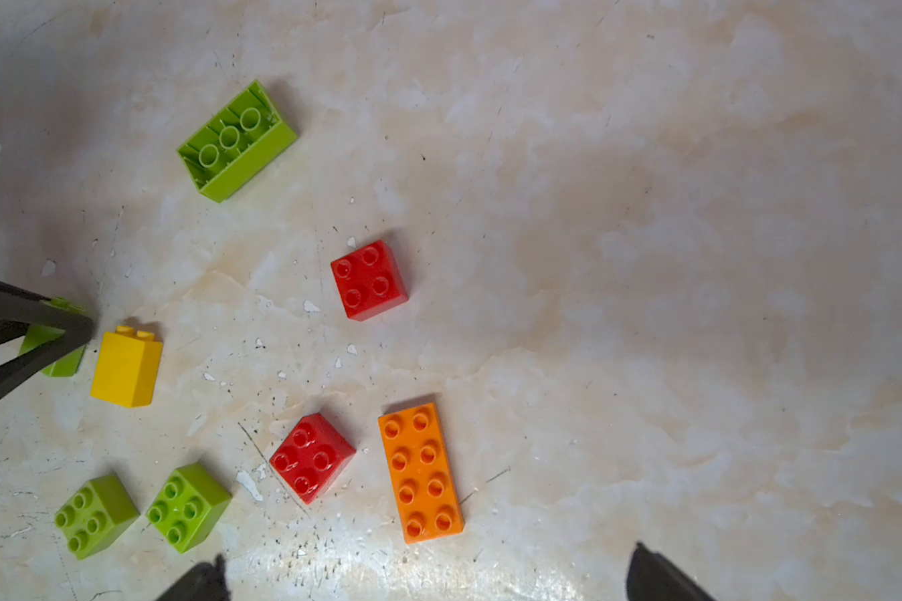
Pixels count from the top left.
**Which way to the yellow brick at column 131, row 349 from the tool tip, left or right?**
From what I can see, left.

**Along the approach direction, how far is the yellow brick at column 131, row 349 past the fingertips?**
Still 6.9 inches.

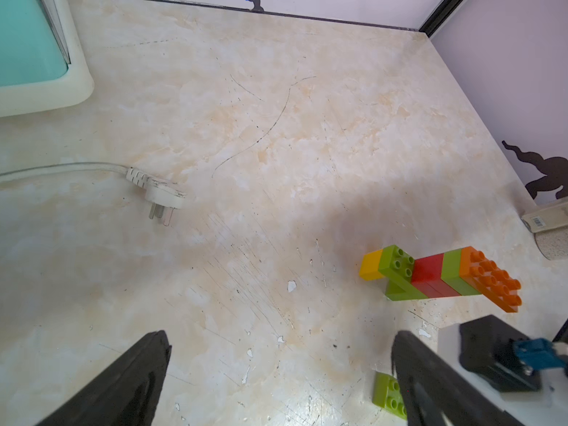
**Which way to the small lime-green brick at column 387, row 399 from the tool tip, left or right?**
From what I can see, right.

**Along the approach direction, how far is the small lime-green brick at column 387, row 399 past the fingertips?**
Still 3.4 inches.

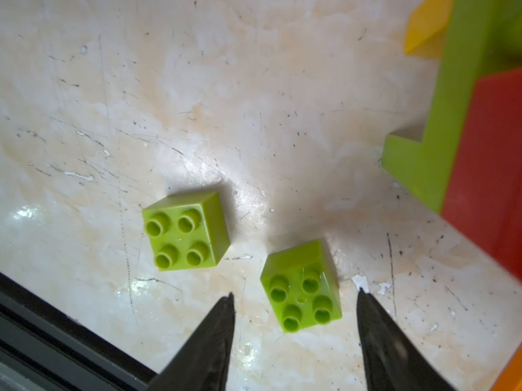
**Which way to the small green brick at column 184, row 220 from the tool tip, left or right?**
From what I can see, left.

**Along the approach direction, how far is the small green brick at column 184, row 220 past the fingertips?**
Still 1.0 inches.

